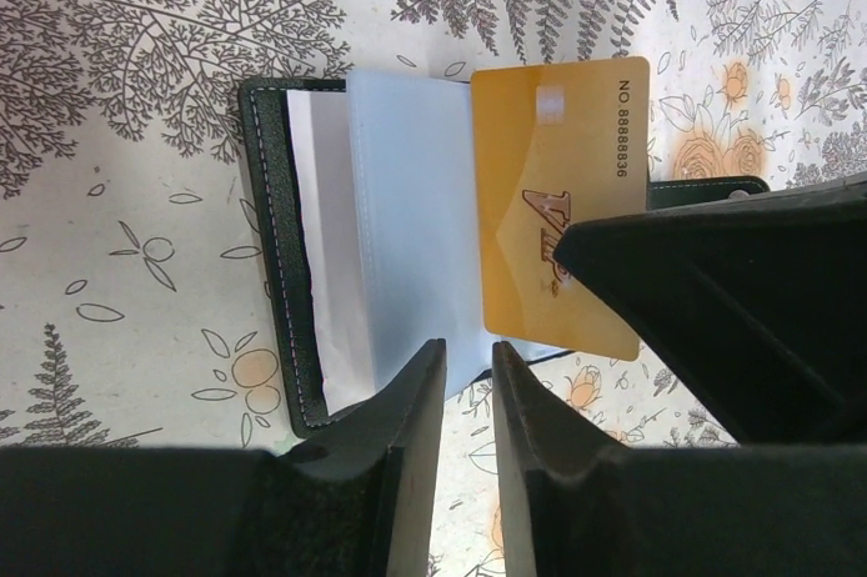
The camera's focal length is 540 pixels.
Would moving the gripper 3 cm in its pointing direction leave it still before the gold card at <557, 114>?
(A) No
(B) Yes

(B)

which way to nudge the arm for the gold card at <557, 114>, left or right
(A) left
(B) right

(B)

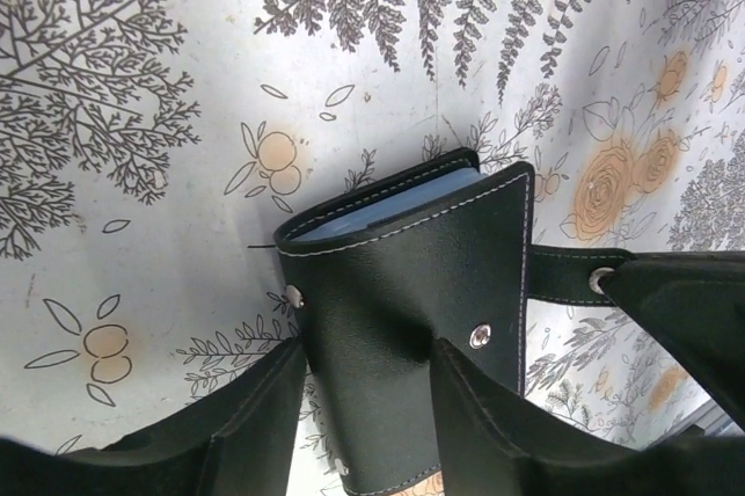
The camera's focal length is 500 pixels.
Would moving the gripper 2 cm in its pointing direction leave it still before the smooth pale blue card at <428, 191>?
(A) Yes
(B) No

(A)

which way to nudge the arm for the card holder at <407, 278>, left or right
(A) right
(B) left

(A)

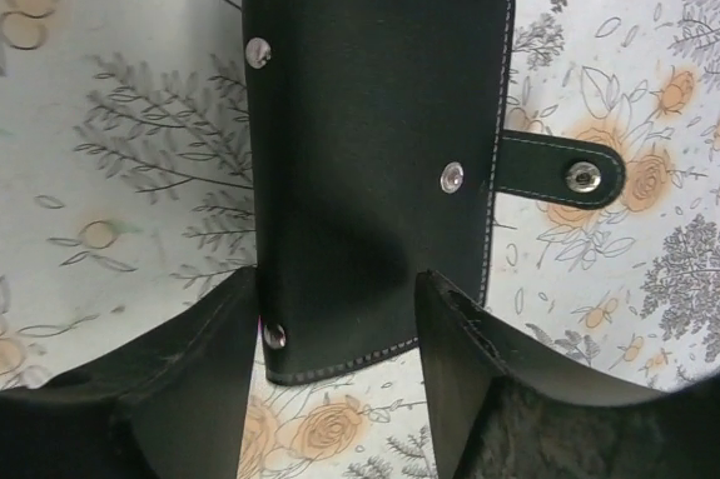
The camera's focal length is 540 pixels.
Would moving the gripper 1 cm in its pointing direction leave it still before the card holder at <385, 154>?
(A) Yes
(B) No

(A)

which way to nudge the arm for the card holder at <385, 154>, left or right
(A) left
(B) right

(B)

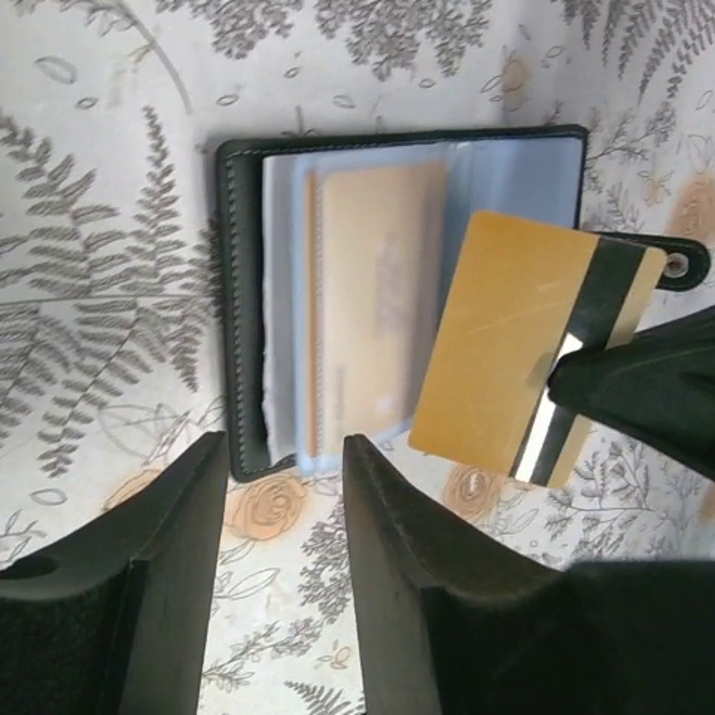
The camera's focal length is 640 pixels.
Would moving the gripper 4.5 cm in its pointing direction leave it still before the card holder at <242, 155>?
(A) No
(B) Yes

(B)

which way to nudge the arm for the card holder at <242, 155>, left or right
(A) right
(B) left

(B)

